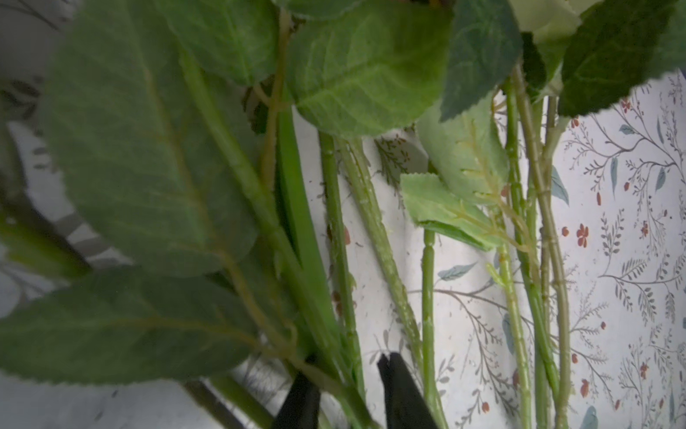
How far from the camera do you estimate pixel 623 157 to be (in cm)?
24.2

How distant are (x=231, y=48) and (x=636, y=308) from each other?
13.67 inches

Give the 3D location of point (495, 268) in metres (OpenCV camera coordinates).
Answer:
(0.088, 0.029, 0.167)

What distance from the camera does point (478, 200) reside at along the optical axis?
0.379 ft

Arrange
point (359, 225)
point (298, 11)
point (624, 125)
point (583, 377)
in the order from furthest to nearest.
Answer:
point (624, 125), point (583, 377), point (359, 225), point (298, 11)

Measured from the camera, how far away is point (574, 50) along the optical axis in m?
0.09

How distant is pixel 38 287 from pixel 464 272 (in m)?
0.17

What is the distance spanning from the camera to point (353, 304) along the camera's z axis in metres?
0.13

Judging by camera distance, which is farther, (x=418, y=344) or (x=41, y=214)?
(x=418, y=344)

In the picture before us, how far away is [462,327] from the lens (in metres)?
0.16

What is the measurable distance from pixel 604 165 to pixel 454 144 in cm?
21.5

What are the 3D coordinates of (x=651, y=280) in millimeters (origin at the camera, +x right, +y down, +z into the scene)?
(283, 56, 261)

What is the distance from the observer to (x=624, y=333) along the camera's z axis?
235 millimetres

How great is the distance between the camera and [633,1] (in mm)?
71

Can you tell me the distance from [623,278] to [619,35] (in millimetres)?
246

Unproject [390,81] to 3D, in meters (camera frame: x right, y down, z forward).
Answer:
(0.012, -0.030, 0.070)

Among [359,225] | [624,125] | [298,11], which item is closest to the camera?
[298,11]

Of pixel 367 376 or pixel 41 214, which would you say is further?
pixel 367 376

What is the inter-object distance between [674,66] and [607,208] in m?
0.21

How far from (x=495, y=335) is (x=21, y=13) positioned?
228mm

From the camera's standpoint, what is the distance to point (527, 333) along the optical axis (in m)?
0.18

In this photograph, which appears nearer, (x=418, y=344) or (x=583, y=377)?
(x=418, y=344)

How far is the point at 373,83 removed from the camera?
0.07m
